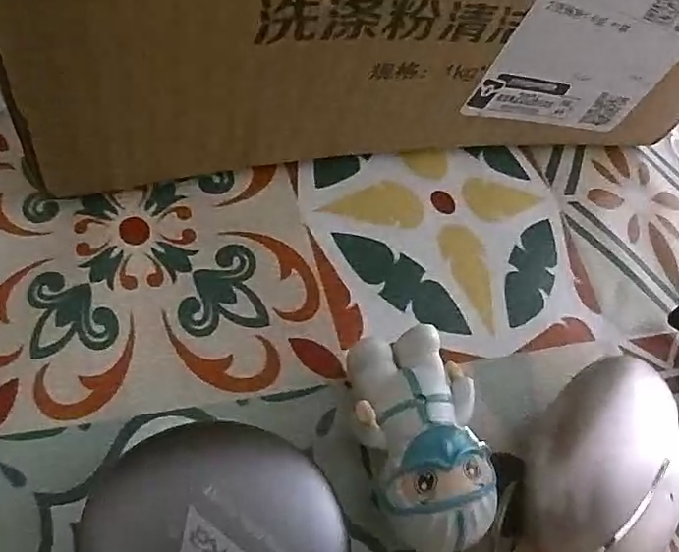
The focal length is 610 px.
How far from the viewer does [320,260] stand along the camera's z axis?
0.17m

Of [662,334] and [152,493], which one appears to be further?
[662,334]

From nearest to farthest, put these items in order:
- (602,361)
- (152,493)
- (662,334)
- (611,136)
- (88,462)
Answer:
(152,493)
(88,462)
(602,361)
(662,334)
(611,136)

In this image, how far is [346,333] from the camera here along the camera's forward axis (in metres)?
0.16

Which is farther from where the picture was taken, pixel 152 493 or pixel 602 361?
pixel 602 361

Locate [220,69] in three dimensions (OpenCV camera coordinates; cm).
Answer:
(-2.4, -4.7, 13.0)

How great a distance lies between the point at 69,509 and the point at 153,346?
0.148 feet

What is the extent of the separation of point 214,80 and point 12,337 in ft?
0.27

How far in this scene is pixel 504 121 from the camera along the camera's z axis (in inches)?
7.28

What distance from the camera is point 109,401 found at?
0.13m

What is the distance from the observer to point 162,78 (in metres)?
0.13

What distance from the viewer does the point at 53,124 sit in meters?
0.12

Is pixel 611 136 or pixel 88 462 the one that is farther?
pixel 611 136

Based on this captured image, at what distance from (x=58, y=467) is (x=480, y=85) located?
0.493 feet

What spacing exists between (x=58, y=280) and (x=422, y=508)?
0.346ft

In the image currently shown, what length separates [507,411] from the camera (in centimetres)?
16.1

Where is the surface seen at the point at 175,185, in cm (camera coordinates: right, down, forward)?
(-4.5, -2.7, 16.7)

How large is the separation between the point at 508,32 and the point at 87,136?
4.29 inches

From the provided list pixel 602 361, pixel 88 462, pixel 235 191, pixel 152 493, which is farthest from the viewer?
pixel 235 191

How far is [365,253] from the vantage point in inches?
6.75

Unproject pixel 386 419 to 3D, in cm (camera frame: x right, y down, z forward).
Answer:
(1.1, 3.2, 13.3)

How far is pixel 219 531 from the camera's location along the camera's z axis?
0.10 m
